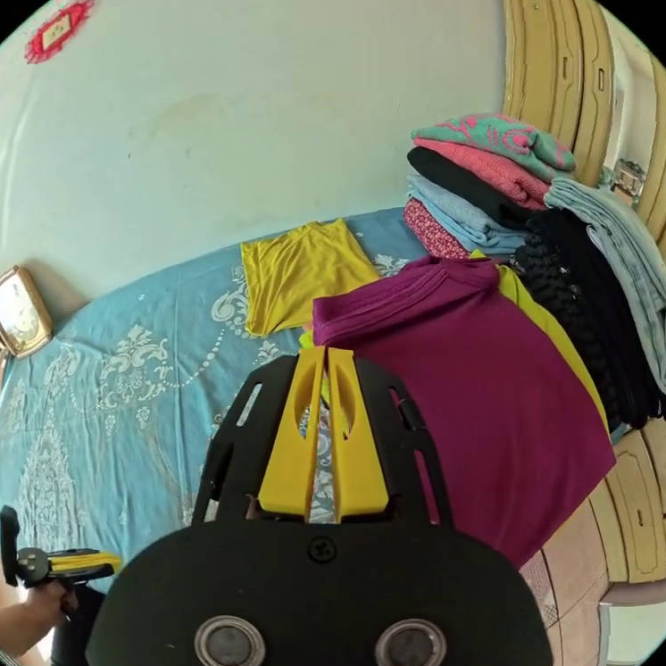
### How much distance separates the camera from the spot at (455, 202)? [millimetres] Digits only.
534

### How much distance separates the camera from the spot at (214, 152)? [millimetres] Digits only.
562

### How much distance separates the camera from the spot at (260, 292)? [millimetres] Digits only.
577

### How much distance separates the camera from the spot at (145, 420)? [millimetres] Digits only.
405

